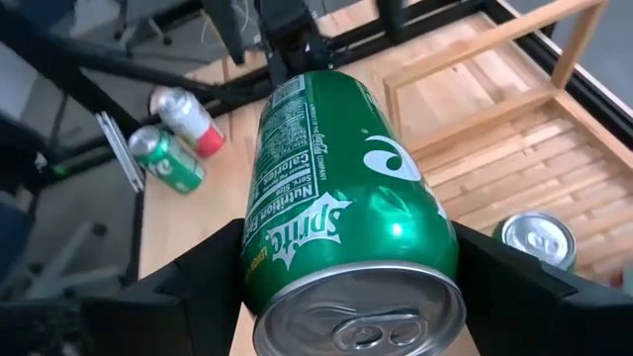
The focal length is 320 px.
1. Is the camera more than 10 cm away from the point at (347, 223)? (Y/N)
N.
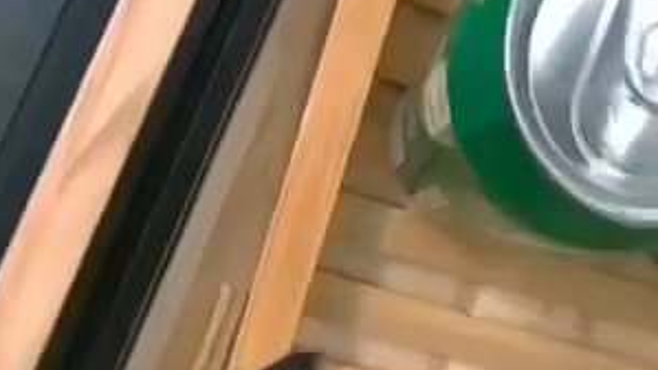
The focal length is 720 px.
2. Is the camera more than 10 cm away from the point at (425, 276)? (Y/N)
Y.
